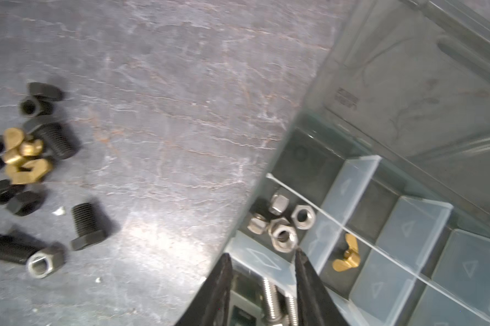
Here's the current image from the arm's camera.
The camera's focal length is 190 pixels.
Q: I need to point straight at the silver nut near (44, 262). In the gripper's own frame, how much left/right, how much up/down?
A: 225 mm to the left / 85 mm down
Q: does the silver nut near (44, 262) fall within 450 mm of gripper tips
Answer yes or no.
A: yes
